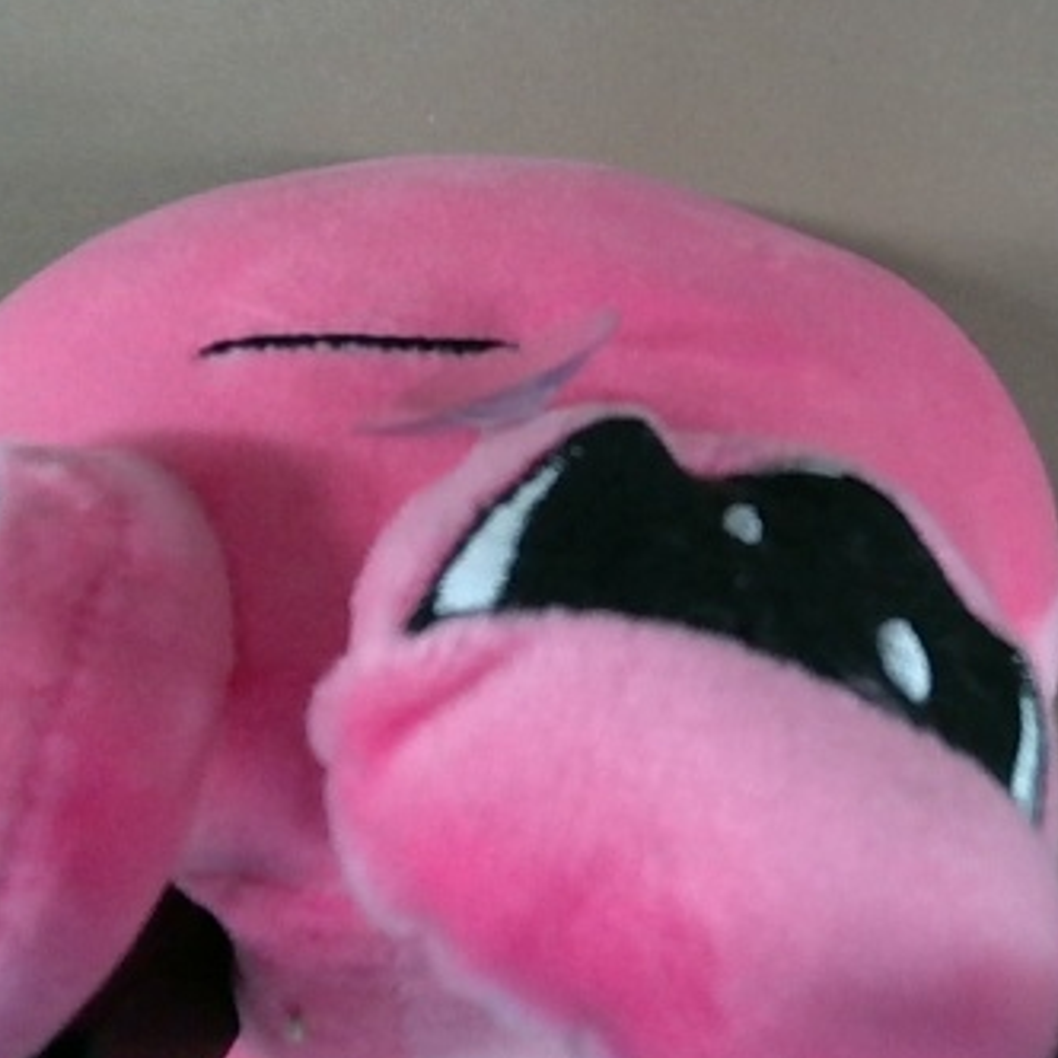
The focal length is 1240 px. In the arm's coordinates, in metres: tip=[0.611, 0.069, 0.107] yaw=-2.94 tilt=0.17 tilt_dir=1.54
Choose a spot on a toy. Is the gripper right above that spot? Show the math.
Toy: at (505, 578)
Spot straight below the gripper: (644, 587)
Offset right in the picture: about -0.002 m
Offset up in the picture: about 0.063 m
Picture right, in the arm's axes = (cos(yaw), sin(yaw)) = (cos(-2.94), sin(-2.94)) = (-0.980, -0.200)
Picture up, in the arm's axes = (-sin(yaw), cos(yaw)) = (0.200, -0.980)
Move = offset right * picture right + offset up * picture up = -0.002 * (-0.980, -0.200) + 0.063 * (0.200, -0.980) = (0.015, -0.061) m
Goal = tip + move = (0.611, 0.069) + (0.015, -0.061) = (0.626, 0.008) m
Length of the move = sqrt(0.015^2 + (-0.061)^2) = 0.063 m
Lined up (within 0.02 m)? 0.063 >= 0.02, so no
